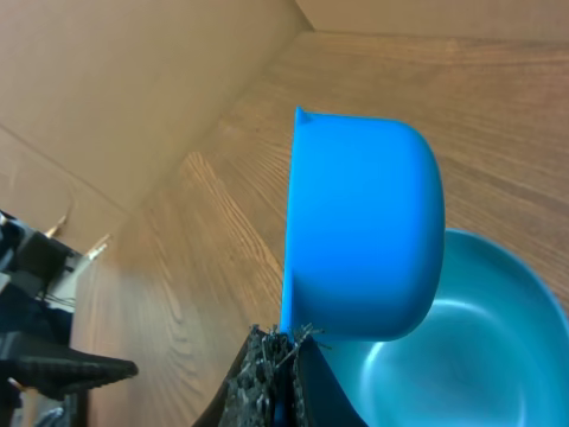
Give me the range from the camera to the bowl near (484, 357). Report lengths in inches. 9
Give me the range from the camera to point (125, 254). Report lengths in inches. 32
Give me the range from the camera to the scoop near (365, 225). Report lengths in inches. 4
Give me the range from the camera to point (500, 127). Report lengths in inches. 15
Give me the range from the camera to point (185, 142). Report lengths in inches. 35
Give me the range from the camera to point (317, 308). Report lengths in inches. 4
